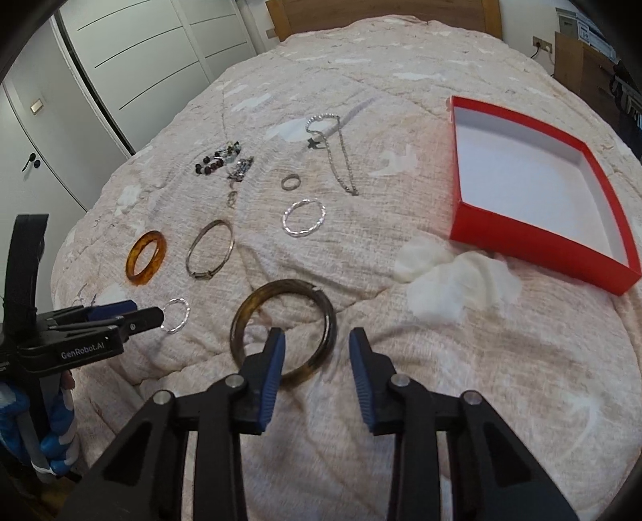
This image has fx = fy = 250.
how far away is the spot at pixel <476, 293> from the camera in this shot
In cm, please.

About 12.5 cm.

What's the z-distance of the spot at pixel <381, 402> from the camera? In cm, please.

About 6.9 cm.

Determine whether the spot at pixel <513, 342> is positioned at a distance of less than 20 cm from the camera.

Yes.

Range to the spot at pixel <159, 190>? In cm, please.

About 31.8 cm.

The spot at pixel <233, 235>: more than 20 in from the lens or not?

No.

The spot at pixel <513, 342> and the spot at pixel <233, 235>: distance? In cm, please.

About 24.1 cm.

